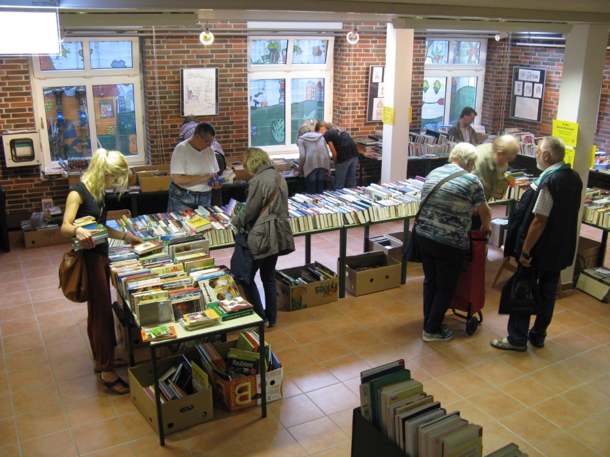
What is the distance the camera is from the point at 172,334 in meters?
3.79

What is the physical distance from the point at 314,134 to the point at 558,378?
4872mm

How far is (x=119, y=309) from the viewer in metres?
5.30

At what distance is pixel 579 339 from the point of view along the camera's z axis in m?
5.44

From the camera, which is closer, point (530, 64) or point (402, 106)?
point (402, 106)

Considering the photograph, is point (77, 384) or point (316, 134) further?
point (316, 134)

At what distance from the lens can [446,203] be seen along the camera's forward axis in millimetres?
4836

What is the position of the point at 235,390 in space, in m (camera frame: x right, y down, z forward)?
(-0.49, 1.14, 4.29)

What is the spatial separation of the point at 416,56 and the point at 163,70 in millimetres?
4160

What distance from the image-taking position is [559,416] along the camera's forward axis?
14.2ft

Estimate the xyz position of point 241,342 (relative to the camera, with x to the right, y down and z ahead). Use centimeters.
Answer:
(-48, 85, 458)

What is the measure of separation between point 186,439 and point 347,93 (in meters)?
6.94

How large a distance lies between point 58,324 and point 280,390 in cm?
243

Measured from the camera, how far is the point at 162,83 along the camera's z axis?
860 centimetres

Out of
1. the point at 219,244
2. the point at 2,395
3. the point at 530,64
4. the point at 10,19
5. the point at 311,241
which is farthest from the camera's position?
the point at 530,64

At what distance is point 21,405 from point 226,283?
5.77ft

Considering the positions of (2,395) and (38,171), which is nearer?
(2,395)

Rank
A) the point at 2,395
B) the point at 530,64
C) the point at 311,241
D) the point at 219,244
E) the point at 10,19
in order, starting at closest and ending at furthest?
the point at 10,19, the point at 2,395, the point at 219,244, the point at 311,241, the point at 530,64

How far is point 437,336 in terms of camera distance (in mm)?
5348

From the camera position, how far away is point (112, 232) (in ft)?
15.6

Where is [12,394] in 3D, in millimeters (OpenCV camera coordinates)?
(-2191, 1245, 4570)

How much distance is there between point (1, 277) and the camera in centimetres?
677

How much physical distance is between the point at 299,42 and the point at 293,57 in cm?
24
